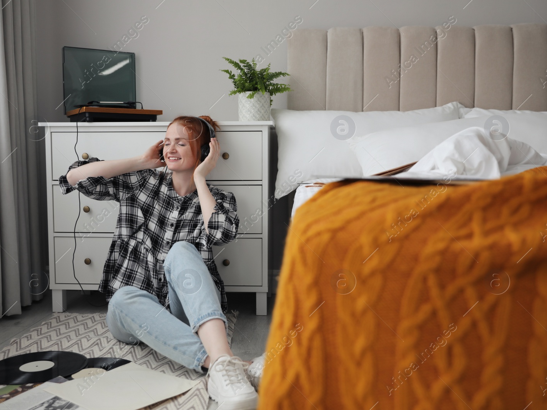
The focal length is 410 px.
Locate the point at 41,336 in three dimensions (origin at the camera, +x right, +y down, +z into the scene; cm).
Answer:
(-82, 46, 143)

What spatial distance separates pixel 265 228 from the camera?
1.72 meters

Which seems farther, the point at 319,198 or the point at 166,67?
the point at 166,67

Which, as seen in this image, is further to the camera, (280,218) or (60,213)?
(280,218)

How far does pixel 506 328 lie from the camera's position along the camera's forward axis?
474 mm

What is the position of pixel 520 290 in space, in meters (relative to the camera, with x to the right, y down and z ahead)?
(0.28, 0.10, 0.48)

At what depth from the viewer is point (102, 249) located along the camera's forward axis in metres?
1.71

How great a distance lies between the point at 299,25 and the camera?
2092mm

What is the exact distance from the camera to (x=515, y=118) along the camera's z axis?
5.55 feet

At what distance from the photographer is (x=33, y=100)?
6.13ft

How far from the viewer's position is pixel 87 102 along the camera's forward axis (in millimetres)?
2130

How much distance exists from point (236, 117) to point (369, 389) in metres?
1.84

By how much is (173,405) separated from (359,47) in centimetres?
173

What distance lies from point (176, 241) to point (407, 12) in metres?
1.61

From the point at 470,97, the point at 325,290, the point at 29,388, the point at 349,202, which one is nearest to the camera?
the point at 325,290

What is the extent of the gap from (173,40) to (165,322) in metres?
1.54

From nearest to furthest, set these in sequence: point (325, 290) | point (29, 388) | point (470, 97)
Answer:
point (325, 290)
point (29, 388)
point (470, 97)

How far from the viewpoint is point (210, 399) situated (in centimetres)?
103

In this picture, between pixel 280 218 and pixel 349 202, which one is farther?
pixel 280 218

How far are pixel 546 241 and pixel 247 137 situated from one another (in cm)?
135

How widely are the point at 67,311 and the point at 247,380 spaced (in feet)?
3.60

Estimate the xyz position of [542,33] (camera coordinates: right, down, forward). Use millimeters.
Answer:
(1272, -810, 1967)

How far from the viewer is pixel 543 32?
197 cm
